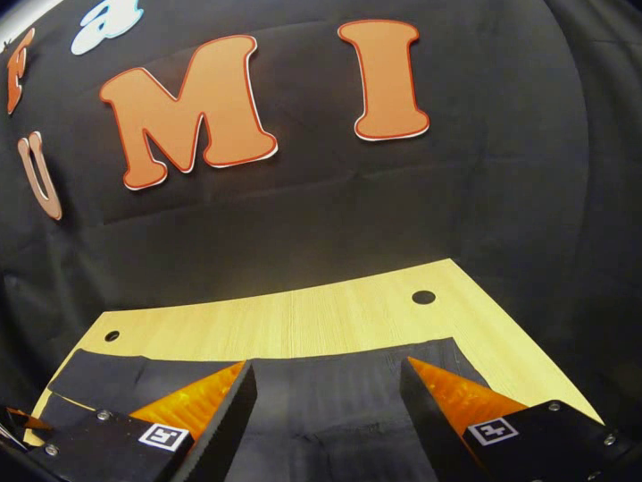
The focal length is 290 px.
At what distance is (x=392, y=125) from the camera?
0.534 m

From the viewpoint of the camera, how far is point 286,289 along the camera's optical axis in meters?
0.716

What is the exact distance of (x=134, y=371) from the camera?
0.463 metres

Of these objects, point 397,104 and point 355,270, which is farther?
point 355,270

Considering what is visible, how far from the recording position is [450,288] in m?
0.642

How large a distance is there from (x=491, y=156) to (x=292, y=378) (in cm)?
71.2

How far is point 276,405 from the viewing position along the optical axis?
0.391 metres

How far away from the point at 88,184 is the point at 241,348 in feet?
1.835

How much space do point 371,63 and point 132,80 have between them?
1.615 feet

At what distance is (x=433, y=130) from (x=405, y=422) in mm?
636

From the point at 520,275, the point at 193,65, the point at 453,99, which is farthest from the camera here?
the point at 520,275

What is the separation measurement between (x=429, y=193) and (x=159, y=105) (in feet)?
2.081

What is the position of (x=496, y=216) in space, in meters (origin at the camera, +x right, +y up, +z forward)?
(0.470, 0.072, 0.658)

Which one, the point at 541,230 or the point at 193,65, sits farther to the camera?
the point at 541,230

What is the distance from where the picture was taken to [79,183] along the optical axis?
0.493 meters

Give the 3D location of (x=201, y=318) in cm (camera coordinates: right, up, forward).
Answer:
(-30.4, -22.5, 65.9)

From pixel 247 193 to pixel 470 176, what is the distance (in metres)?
0.533

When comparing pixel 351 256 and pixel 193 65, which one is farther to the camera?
pixel 351 256

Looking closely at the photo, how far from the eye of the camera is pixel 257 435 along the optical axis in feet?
1.080

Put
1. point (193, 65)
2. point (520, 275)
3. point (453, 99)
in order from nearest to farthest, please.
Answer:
point (193, 65) → point (453, 99) → point (520, 275)

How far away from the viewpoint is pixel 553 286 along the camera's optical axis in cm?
62.8

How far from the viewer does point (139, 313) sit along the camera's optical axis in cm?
70.3

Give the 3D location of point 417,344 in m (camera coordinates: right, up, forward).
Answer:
(0.182, -0.222, 0.486)
